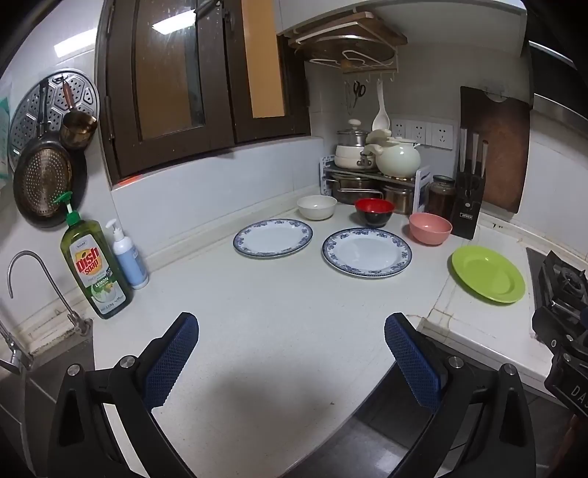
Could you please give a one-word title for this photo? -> Kitchen
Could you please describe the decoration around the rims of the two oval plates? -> Blue floral-looking pattern
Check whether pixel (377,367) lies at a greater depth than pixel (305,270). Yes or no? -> no
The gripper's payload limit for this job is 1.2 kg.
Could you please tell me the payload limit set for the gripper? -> The gripper's payload limit is 1.2 kg.
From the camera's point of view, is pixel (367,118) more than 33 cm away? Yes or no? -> yes
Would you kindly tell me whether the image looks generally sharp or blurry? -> Generally sharp
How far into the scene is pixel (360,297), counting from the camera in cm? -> around 39.7 cm
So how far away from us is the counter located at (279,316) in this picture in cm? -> around 38.1 cm
